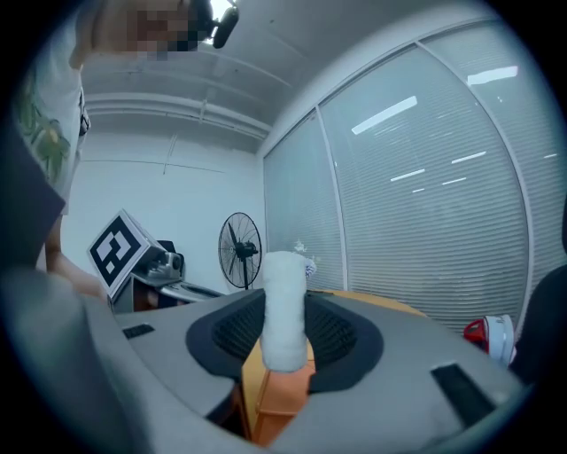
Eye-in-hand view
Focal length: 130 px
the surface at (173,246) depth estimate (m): 1.3
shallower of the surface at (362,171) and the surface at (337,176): surface at (362,171)
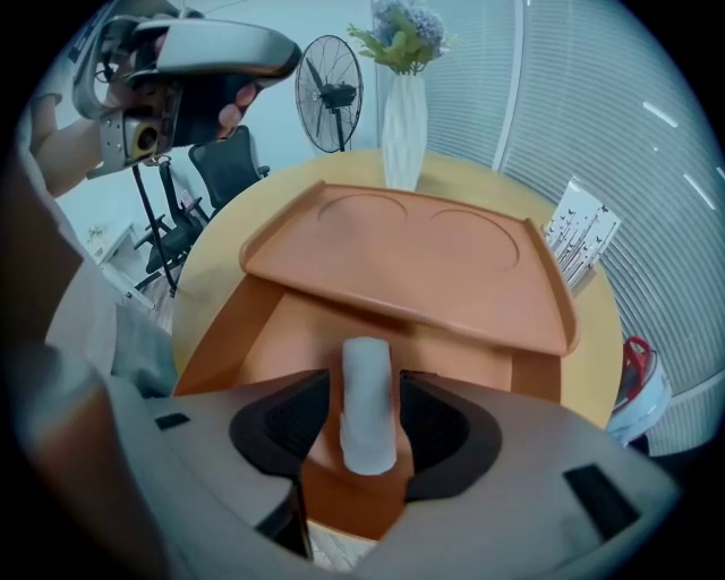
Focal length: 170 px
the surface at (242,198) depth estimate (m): 0.4
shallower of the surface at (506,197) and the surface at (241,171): surface at (506,197)
